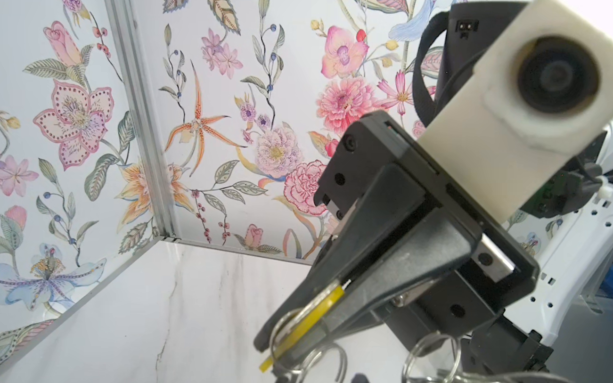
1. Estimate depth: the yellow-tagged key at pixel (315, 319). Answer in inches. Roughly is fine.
4 in
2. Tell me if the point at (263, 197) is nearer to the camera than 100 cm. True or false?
true
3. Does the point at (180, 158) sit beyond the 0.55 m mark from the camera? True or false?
true
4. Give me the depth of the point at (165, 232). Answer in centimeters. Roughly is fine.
91 cm
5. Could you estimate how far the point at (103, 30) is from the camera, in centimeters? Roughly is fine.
70 cm
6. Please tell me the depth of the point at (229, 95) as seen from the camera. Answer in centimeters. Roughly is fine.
73 cm
